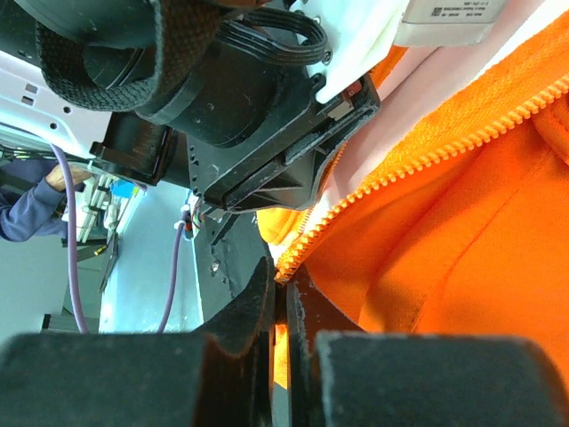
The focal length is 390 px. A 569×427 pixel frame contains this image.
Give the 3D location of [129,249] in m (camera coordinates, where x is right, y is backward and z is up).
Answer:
(-0.309, -0.762, -0.072)

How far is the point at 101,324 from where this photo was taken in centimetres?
79.4

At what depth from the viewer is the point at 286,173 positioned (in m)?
0.21

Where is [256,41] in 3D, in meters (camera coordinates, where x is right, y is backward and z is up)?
(-0.010, -0.140, 0.063)

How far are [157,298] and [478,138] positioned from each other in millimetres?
516

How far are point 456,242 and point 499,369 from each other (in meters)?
0.14

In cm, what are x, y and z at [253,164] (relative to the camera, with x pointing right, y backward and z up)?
(-1.4, -17.1, 2.2)

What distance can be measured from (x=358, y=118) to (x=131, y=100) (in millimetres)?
91

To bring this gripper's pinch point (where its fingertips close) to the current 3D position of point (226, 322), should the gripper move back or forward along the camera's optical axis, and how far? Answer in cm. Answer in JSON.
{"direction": "back", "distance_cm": 6.6}

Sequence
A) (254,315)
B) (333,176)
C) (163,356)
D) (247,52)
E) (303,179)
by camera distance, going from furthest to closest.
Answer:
(333,176) > (303,179) > (247,52) > (254,315) > (163,356)

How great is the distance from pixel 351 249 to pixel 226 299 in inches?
9.58

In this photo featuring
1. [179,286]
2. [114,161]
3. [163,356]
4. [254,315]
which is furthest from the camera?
[179,286]

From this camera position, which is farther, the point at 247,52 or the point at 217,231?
the point at 217,231

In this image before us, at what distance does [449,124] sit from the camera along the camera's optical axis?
118 mm

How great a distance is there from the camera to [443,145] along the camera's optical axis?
115mm

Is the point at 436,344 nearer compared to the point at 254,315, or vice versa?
the point at 436,344

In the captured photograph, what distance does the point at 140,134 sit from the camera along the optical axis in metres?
0.38

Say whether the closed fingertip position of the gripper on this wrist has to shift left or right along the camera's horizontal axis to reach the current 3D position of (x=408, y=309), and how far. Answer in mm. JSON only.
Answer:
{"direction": "right", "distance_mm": 56}

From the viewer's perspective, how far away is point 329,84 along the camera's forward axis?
0.14 meters

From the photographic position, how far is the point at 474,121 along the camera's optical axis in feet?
0.38

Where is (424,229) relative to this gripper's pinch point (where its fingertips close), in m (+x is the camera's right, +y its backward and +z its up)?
(0.061, -0.016, 0.013)

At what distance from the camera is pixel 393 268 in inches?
6.66

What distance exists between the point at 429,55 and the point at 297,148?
0.12m

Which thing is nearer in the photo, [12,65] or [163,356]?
[163,356]

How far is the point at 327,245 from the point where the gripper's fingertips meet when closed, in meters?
0.02

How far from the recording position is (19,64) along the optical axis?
30.5 cm

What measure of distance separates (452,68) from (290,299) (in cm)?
18.5
